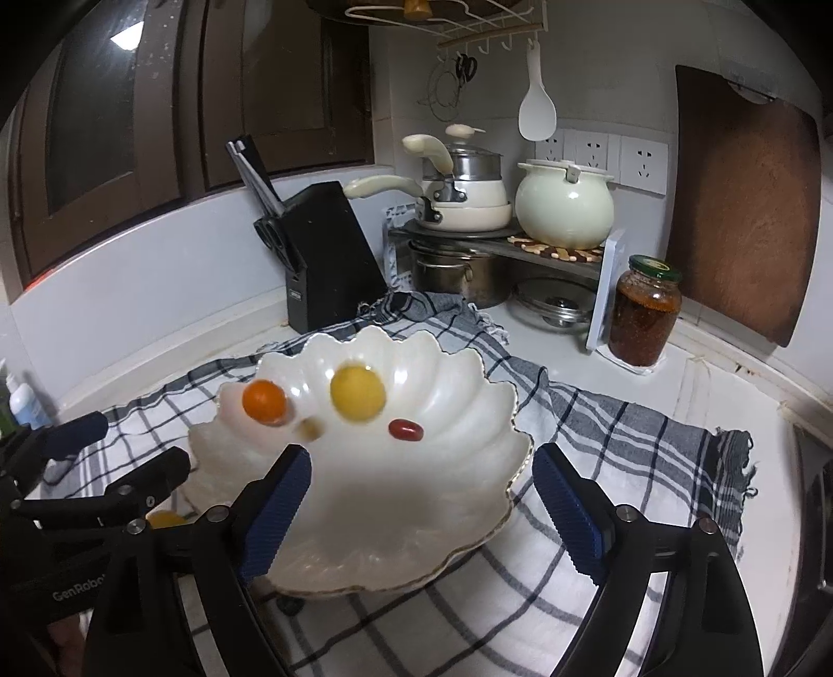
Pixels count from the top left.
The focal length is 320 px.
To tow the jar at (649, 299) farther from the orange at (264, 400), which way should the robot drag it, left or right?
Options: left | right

right

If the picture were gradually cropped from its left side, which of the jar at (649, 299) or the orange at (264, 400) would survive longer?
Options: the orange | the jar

the jar

